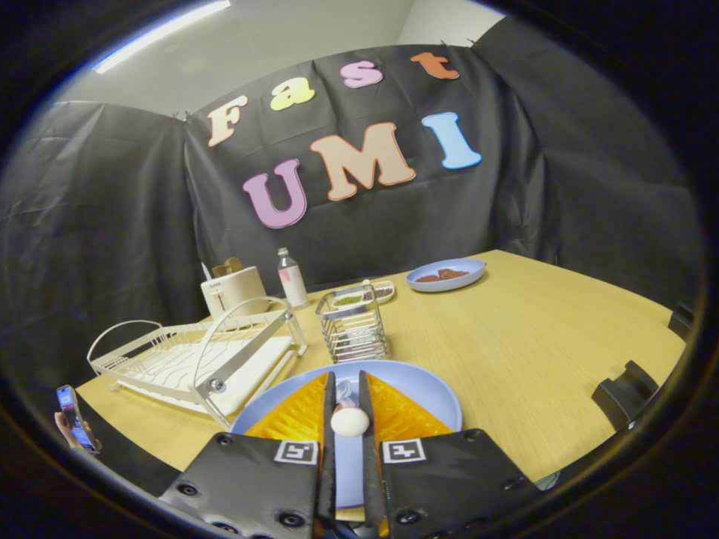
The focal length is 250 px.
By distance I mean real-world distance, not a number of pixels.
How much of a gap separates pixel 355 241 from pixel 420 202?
309 mm

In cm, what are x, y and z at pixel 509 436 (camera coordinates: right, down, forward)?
(12.0, 14.7, 11.7)

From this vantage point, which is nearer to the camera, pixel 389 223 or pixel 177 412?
pixel 177 412

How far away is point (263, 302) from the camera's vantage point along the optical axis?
71.9cm

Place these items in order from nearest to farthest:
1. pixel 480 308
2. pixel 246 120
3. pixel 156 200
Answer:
pixel 480 308
pixel 156 200
pixel 246 120

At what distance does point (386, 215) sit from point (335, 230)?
21.7 cm

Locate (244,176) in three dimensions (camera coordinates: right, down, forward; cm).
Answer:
(-51.1, -48.8, 94.5)

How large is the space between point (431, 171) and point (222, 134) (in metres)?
1.015

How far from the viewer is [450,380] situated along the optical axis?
222 millimetres

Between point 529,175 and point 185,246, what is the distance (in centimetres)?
146.1

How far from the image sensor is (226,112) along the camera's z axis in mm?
881

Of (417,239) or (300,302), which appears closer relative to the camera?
(300,302)

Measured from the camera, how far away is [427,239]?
902 mm

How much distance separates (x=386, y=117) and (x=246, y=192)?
71.1 centimetres

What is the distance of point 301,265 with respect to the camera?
101.7cm

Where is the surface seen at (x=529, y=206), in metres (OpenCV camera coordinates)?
(0.644, -0.278, 0.740)

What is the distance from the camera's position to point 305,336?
0.461m

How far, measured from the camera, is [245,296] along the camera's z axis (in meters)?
0.619

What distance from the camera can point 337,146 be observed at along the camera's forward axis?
881mm

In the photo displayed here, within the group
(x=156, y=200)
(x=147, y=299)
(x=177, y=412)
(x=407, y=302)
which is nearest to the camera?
(x=177, y=412)

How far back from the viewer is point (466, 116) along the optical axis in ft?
2.470

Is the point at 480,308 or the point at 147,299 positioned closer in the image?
the point at 480,308

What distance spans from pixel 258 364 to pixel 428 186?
0.858 m
